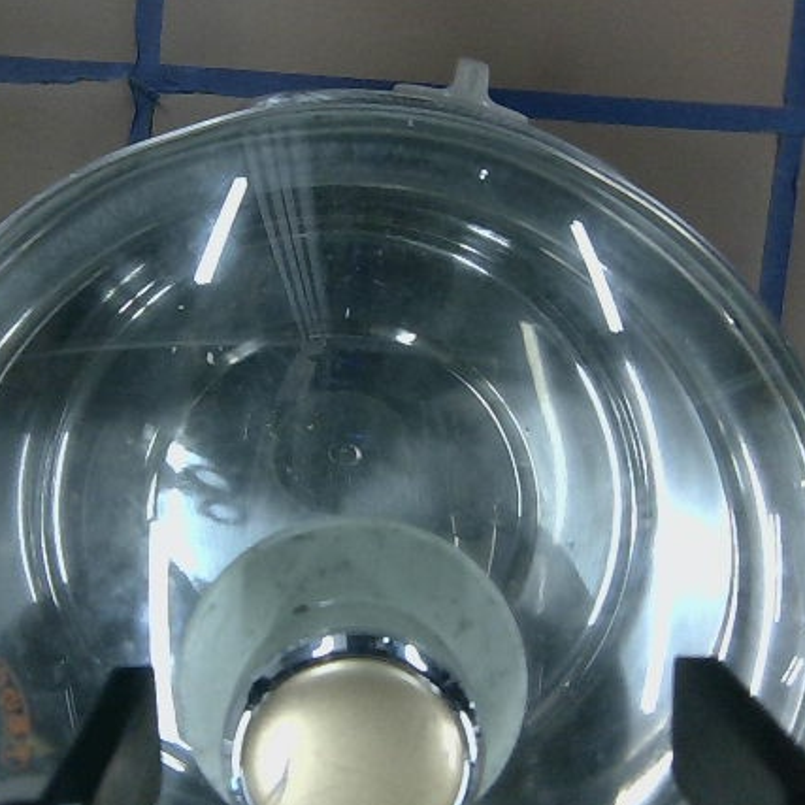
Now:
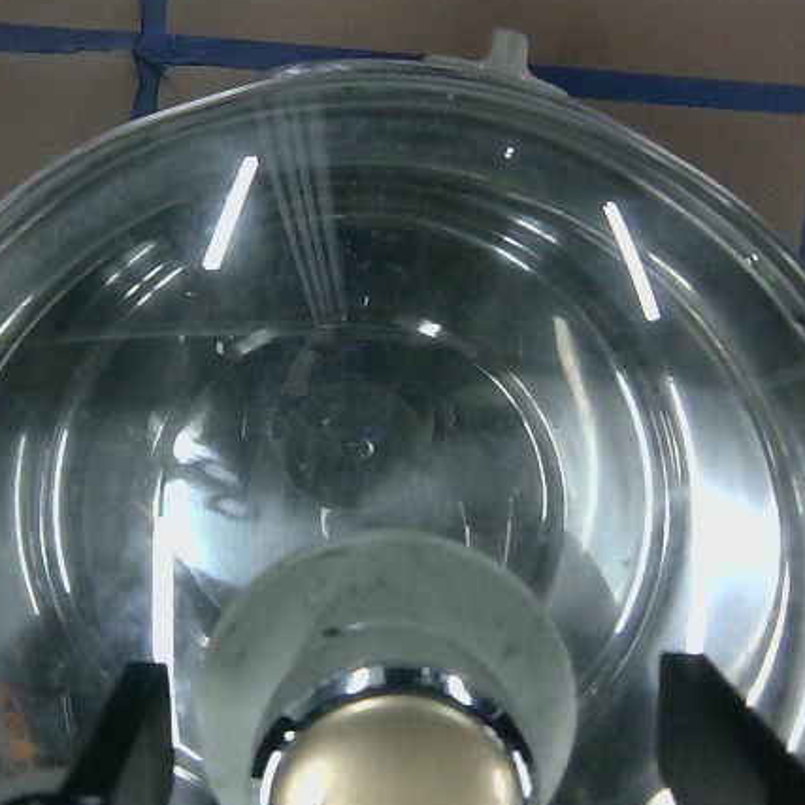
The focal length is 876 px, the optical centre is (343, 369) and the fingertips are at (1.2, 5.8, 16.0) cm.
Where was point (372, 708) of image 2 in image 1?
[334, 671]
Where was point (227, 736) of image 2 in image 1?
[206, 706]
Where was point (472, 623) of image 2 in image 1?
[430, 599]
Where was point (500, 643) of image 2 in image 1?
[455, 619]
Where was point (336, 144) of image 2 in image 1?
[312, 167]
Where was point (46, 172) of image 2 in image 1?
[45, 195]
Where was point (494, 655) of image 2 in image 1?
[450, 629]
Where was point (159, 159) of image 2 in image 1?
[147, 182]
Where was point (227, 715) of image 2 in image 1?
[206, 687]
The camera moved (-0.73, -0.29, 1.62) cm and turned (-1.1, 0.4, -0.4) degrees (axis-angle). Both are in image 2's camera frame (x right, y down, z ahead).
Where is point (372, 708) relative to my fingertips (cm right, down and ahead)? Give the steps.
Match in image 1: (334, 671)
Lens distortion: small
Without the rotation = (334, 671) rotated by (1.1, -0.4, 0.4) degrees = (326, 652)
Parallax in y = 652 − 708 = -56 px
Pixels from centre = 652 − 369 = 283 px
Depth = (focal length × move down − pixels from centre × move ahead) ÷ parallax = (876 × (-0.29) − 283 × 1.62) ÷ (-56) = (-254.04 − 458.46) ÷ (-56) = -712.5 ÷ (-56) = 12.7 cm
Right of the camera = (x − centre x) × depth ÷ focal length = (372 − 343) × 12.7 ÷ 876 = 0.4 cm
Down from the camera = (y − centre y) × depth ÷ focal length = (708 − 369) × 12.7 ÷ 876 = 4.9 cm
Offset = (right, down, depth) − fingertips = (0.4, 4.9, 12.7) − (1.2, 5.8, 16.0) = (-0.8, -0.9, -3.3) cm
Between the fingers? maybe
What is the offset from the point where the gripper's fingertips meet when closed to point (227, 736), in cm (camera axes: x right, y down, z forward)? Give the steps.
Match in image 1: (206, 706)
Lens distortion: small
Without the rotation = (206, 706) rotated by (1.1, -0.4, 0.4) degrees = (198, 686)
Parallax in y = 686 − 736 = -50 px
Pixels from centre = 686 − 369 = 317 px
Depth = (focal length × move down − pixels from centre × move ahead) ÷ parallax = (876 × (-0.29) − 317 × 1.62) ÷ (-50) = (-254.04 − 513.54) ÷ (-50) = -767.58 ÷ (-50) = 15.4 cm
Right of the camera = (x − centre x) × depth ÷ focal length = (227 − 343) × 15.4 ÷ 876 = -2.0 cm
Down from the camera = (y − centre y) × depth ÷ focal length = (736 − 369) × 15.4 ÷ 876 = 6.5 cm
Offset = (right, down, depth) − fingertips = (-2.0, 6.5, 15.4) − (1.2, 5.8, 16.0) = (-3.2, 0.7, -0.6) cm
Between the fingers? maybe
